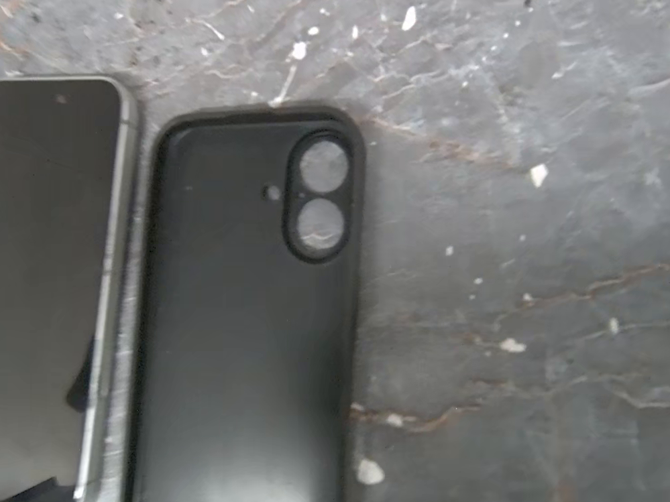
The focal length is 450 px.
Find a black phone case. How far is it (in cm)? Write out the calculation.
Location: (243, 366)
Opposite edges: (135, 358), (350, 377)
Span in pixels = sqrt((350 - 135)^2 + (377 - 358)^2) = 216 px
Physical span: about 7.4 cm
Distance = focal length * physical span / span in pixels = 450 * 7.4 / 216 = 15.4 cm
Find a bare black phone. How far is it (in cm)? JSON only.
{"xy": [23, 394], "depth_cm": 16.5}
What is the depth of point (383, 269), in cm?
14.0
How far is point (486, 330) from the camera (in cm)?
13.2
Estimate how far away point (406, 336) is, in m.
0.14
